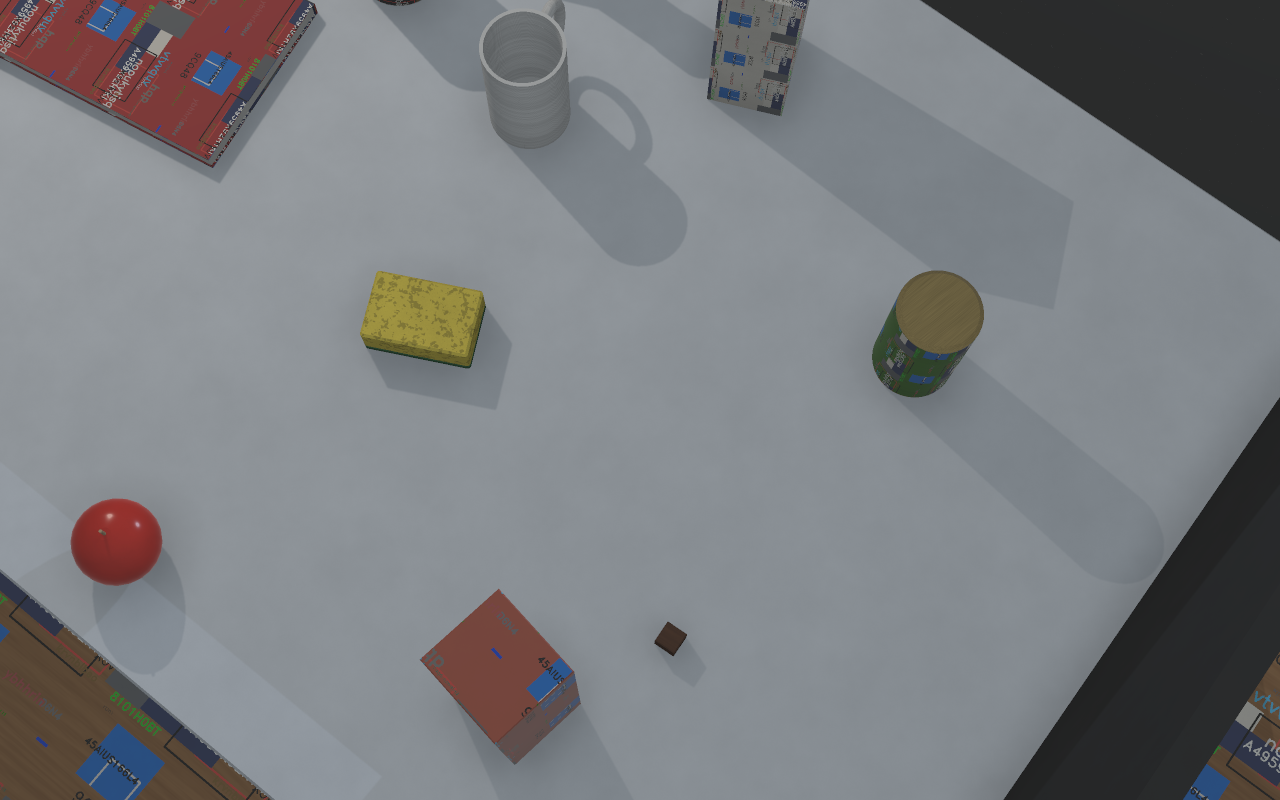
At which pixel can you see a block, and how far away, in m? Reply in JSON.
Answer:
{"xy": [670, 638], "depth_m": 1.204}

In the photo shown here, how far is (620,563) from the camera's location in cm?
123.8

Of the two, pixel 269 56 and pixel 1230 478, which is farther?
pixel 269 56

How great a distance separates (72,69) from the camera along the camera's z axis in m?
1.335

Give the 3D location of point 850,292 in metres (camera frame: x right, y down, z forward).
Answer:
(0.174, -0.089, 1.306)

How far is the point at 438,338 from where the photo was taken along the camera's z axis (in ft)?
4.114

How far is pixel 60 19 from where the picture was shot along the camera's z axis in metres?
1.348

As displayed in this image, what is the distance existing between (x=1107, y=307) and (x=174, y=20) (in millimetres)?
825

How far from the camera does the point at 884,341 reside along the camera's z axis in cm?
122.8

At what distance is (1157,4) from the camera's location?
1.389m

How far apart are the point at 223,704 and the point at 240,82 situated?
51.8cm

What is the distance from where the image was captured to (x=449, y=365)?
1283 mm

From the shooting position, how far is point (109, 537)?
1.176 m

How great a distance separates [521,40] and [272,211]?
25.2 centimetres

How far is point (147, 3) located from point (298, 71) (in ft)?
0.464

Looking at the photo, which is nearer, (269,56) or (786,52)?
(786,52)

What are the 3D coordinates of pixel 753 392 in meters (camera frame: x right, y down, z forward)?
(0.092, -0.006, 1.280)

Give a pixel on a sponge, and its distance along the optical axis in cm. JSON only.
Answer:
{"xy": [423, 319], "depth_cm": 125.8}

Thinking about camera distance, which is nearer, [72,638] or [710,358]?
[710,358]
